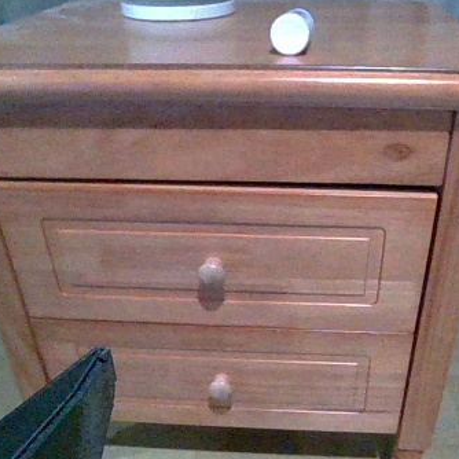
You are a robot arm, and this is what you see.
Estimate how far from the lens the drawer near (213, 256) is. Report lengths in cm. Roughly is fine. 48 cm.
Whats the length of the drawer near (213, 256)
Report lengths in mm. About 367 mm, I think.
